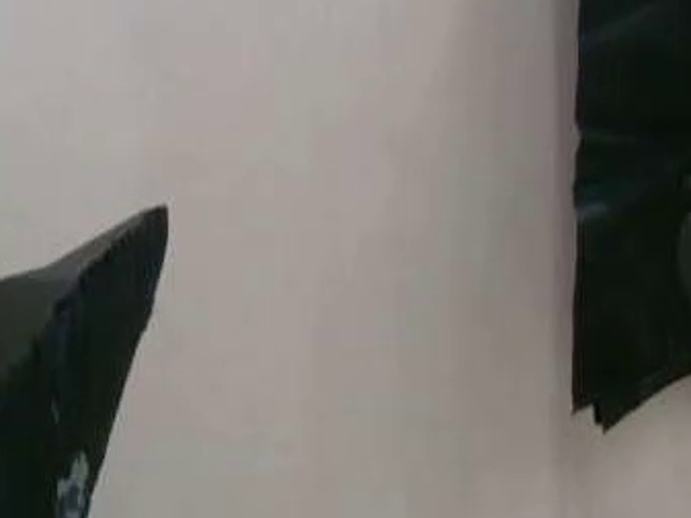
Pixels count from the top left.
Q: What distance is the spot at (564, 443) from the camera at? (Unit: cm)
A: About 54.2 cm.
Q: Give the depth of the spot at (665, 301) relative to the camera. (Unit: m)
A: The spot at (665, 301) sits about 0.454 m away.
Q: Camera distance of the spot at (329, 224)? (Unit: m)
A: The camera is 0.504 m from the spot at (329, 224).
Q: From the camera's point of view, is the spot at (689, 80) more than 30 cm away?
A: Yes.
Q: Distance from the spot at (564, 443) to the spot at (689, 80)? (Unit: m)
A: Estimated: 0.239 m.
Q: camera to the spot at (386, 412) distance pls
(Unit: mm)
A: Its depth is about 541 mm.
